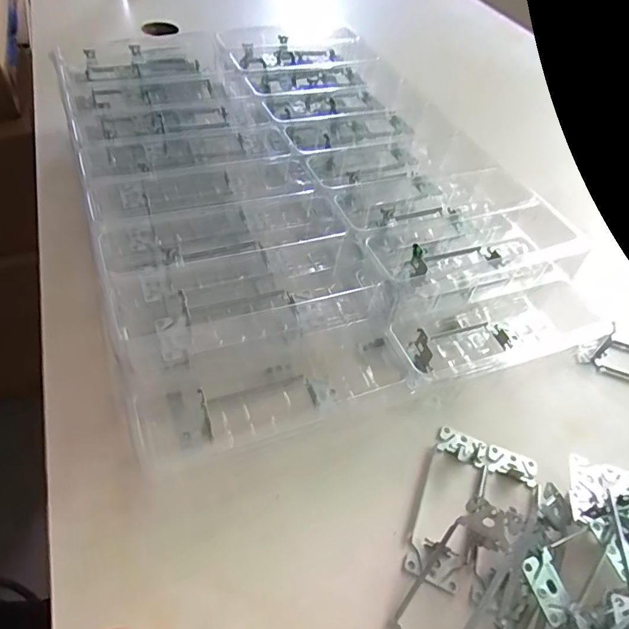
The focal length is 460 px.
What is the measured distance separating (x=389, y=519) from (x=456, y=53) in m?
0.823

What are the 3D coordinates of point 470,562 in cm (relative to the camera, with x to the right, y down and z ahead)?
(9.4, 15.0, 28.2)

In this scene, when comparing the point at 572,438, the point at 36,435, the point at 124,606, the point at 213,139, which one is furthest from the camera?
the point at 36,435

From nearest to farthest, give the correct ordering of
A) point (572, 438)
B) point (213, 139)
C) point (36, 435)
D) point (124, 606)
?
1. point (124, 606)
2. point (572, 438)
3. point (213, 139)
4. point (36, 435)

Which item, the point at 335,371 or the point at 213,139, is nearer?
the point at 335,371

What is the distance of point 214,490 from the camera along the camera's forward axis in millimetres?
281

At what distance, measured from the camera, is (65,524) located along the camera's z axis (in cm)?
27.4

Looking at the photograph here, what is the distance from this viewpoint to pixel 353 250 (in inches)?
13.12

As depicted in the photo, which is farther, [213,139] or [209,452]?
[213,139]

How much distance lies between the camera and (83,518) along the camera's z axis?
10.88 inches

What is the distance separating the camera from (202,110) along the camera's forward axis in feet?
1.464

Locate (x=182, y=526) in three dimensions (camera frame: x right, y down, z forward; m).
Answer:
(-0.081, 0.129, 0.275)

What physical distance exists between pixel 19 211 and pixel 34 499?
72.3 cm

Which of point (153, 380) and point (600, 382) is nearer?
point (153, 380)

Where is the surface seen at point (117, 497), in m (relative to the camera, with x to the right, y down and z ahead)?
(-0.124, 0.115, 0.281)

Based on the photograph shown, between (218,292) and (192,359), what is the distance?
51 millimetres

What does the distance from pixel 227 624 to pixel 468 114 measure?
2.989 ft

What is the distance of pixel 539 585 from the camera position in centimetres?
25.6

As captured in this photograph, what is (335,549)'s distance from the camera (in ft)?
0.888

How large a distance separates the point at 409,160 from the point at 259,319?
0.237 metres

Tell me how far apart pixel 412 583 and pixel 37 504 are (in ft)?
3.685

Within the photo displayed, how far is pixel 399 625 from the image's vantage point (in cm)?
25.4

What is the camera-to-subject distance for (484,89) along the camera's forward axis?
86.2 cm
